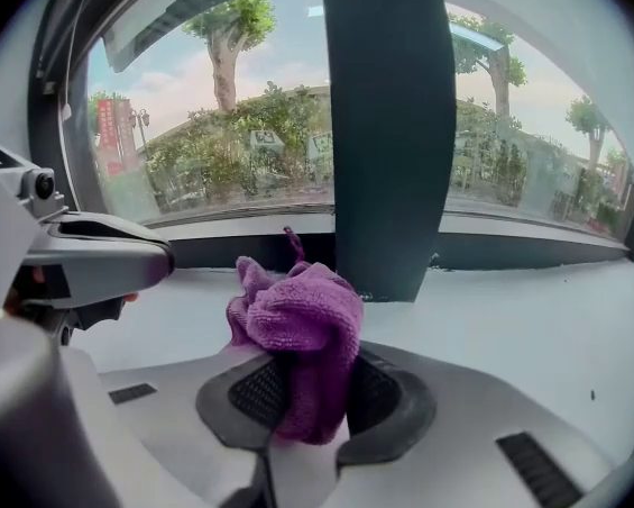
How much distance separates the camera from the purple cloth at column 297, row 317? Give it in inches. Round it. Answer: Somewhere near 3 in.
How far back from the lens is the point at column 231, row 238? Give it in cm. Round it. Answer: 18 cm.
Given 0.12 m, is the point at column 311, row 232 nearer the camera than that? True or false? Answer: false
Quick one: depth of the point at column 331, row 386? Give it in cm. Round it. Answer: The depth is 8 cm.
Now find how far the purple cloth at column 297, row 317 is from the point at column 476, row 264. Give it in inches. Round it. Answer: My estimate is 9 in.
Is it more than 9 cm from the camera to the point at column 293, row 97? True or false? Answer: true
